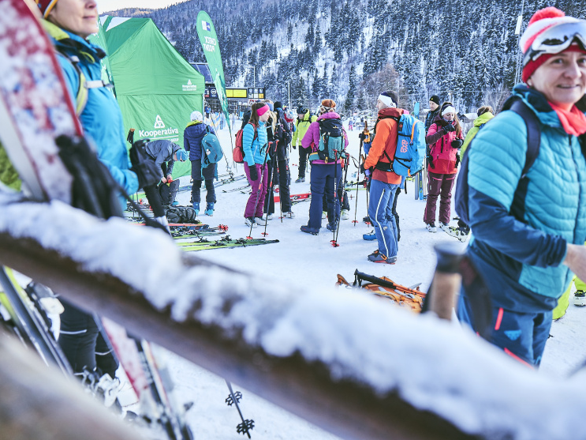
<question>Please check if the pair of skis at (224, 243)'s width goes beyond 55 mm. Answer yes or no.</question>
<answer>yes</answer>
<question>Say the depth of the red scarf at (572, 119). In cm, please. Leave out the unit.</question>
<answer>127.1</answer>
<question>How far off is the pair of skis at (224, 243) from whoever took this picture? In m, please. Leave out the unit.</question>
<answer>4.191</answer>
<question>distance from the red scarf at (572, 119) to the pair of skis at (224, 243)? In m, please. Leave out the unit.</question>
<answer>3.373</answer>
